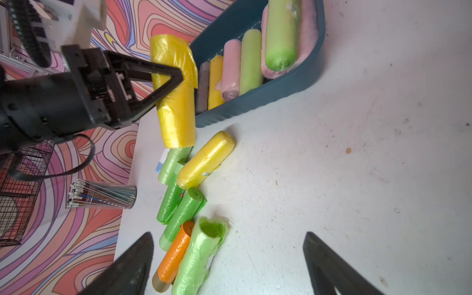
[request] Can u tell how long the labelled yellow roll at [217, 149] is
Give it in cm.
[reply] around 16.1 cm
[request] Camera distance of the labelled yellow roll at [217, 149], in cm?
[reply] around 34.3 cm
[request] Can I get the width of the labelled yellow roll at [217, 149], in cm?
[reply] around 5.0 cm
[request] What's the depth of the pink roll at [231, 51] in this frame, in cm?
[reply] around 37.1 cm
